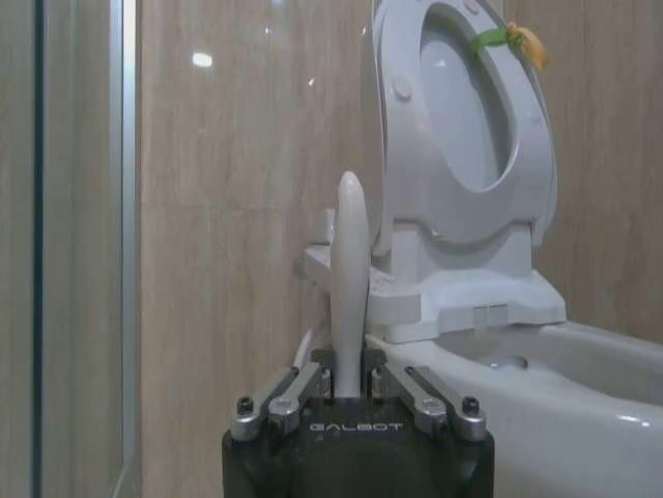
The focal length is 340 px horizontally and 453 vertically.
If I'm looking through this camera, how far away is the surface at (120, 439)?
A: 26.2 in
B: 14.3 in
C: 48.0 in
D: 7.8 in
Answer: A: 26.2 in
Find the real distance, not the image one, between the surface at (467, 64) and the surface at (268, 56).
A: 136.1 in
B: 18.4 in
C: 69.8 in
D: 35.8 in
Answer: B: 18.4 in
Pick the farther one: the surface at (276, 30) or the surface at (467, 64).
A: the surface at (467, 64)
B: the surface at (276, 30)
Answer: B: the surface at (276, 30)
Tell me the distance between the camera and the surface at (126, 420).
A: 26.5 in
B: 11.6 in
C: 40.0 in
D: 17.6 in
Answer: A: 26.5 in
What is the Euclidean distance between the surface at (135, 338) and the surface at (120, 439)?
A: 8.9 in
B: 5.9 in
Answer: B: 5.9 in
